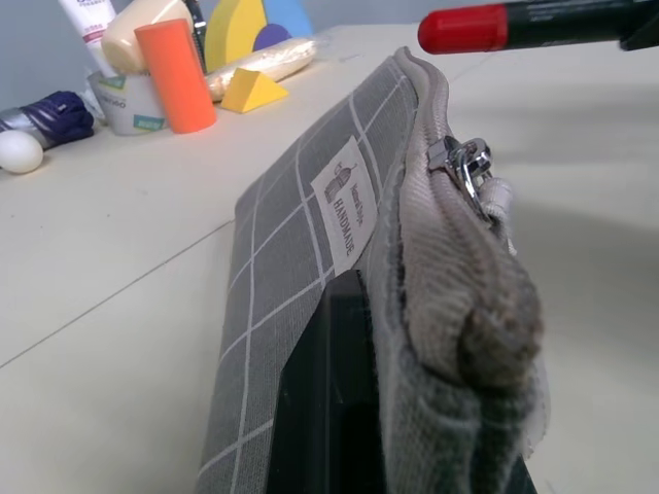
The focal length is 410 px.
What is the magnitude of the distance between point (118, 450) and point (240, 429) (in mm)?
69

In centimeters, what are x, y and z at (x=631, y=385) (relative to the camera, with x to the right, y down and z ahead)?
(10.8, 5.1, 14.4)

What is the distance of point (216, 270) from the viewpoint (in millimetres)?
245

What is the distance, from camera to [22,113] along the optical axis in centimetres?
46.5

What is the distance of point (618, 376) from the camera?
0.148 m

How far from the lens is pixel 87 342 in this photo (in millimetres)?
211

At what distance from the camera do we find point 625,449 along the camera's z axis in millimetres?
128

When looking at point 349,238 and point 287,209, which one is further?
point 287,209

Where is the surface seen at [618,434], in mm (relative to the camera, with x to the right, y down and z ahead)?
(94, 62, 131)

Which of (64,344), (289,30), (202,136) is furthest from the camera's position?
(289,30)

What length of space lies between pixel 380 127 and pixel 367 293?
87 millimetres

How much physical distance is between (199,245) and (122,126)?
31.3 cm

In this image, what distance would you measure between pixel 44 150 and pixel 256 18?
0.353m

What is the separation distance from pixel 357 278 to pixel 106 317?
19.4 cm

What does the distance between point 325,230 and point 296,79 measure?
18.58 inches

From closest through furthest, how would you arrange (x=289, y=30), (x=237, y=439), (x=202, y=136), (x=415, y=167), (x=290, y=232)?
1. (x=415, y=167)
2. (x=237, y=439)
3. (x=290, y=232)
4. (x=202, y=136)
5. (x=289, y=30)

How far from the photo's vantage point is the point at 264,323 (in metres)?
0.141

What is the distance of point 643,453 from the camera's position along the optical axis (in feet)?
0.414

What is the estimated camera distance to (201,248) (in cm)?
26.6

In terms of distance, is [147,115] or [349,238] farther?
[147,115]

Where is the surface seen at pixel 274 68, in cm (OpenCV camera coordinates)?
(-7.3, -23.3, 53.9)

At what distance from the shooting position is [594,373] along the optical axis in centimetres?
15.0

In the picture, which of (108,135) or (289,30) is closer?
(108,135)
